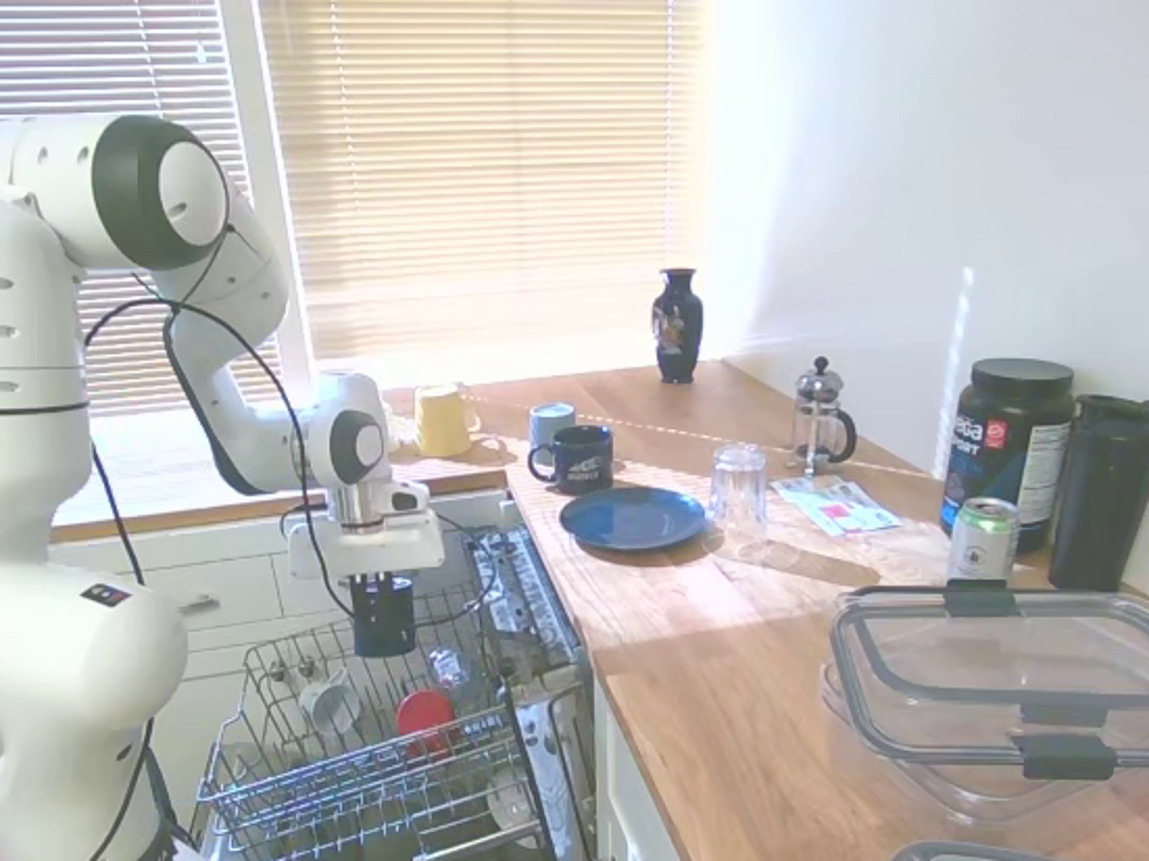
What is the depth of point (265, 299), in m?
0.74
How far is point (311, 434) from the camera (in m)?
0.90
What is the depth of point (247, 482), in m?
0.94
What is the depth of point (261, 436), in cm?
91.5
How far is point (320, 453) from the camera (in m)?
0.90
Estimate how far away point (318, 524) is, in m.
1.04
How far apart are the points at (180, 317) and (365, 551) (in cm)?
39.5
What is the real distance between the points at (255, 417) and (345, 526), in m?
0.18
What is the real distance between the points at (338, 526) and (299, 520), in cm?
5.1
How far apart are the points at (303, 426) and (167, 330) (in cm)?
17.2
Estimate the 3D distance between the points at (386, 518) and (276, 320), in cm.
33.5
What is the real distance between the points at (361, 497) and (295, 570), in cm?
13.8
